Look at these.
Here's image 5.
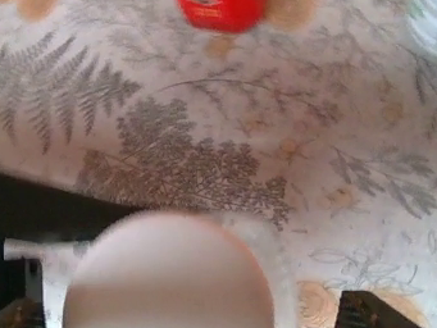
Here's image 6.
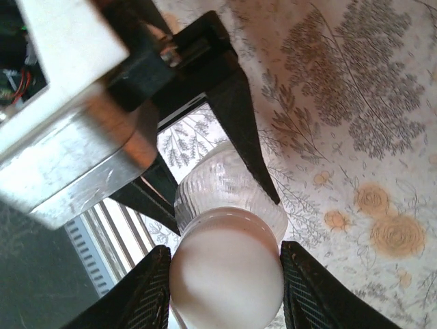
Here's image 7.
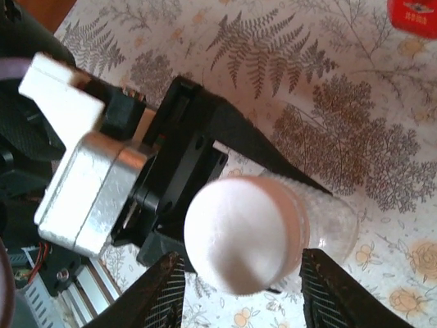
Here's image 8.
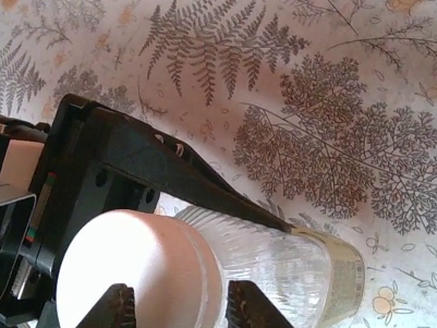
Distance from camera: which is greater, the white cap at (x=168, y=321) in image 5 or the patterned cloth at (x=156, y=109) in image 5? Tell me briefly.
The patterned cloth is further away.
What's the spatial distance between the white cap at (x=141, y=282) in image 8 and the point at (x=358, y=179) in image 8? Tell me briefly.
It's about 0.211 m.
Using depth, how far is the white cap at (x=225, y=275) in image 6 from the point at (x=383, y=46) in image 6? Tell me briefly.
roughly 0.247 m
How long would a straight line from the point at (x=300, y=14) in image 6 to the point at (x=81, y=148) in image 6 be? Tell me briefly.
I get 0.256 m.
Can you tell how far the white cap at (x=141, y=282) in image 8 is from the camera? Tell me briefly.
Close to 0.098 m.
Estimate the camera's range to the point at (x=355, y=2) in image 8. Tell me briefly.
Close to 0.301 m.
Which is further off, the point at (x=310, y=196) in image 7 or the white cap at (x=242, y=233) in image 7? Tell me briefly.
The point at (x=310, y=196) in image 7 sits farther back.
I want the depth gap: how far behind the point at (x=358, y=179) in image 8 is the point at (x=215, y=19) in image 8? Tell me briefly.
I'd say 0.076 m.
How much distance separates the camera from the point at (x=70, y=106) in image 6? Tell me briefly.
I'd estimate 0.060 m.
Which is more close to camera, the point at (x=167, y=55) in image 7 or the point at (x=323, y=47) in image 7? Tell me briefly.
Going with the point at (x=323, y=47) in image 7.
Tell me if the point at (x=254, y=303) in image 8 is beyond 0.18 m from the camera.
no
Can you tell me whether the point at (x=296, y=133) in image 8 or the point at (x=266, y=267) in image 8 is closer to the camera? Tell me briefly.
The point at (x=266, y=267) in image 8 is closest.
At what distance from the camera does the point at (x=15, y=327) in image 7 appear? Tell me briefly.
The depth is 0.444 m.
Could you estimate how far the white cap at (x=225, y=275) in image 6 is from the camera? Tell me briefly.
It's 0.088 m away.
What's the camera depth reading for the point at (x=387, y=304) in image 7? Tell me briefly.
Maybe 0.254 m.
